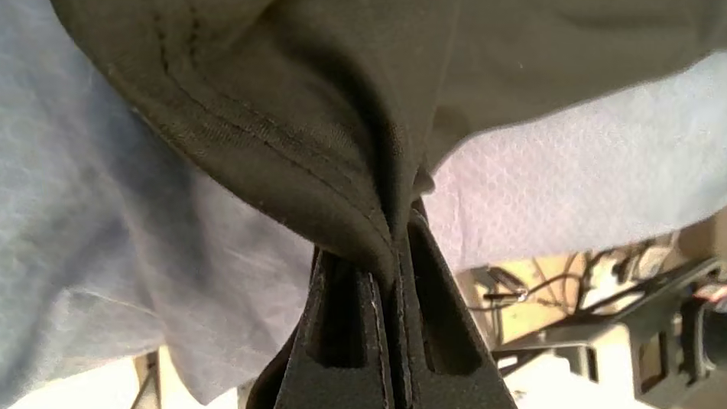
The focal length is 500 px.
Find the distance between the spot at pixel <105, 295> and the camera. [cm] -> About 17.0 centimeters
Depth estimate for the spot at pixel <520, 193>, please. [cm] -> About 28.0 centimeters
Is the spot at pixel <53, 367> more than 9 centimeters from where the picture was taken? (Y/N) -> Y
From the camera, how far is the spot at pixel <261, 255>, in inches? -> About 7.3 inches
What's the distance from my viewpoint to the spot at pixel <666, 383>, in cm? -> About 54.0 centimeters
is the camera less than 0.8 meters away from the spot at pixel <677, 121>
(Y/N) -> Y
